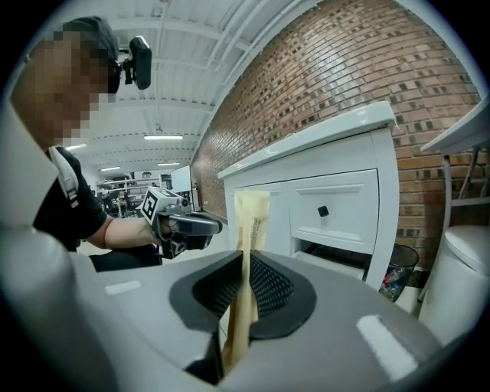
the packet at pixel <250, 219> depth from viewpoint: 0.4 feet.
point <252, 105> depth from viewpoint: 4.1 feet.
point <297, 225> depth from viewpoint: 1.3 feet.
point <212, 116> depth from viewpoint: 8.5 feet.
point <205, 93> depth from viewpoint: 6.7 feet.
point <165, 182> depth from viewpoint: 14.3 feet.
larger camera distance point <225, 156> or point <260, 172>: Point <225, 156>.
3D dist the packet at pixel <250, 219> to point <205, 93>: 10.2 feet.
